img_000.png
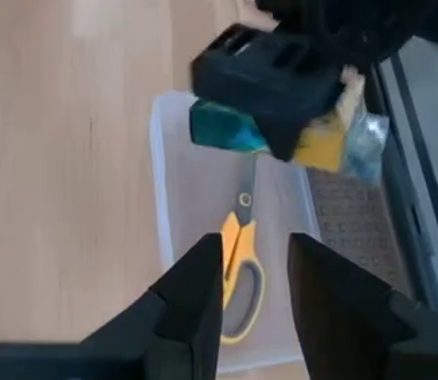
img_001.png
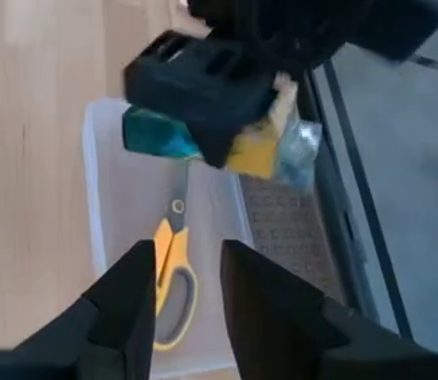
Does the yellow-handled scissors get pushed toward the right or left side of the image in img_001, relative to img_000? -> left
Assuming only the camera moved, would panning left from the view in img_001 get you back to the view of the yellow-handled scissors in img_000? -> yes
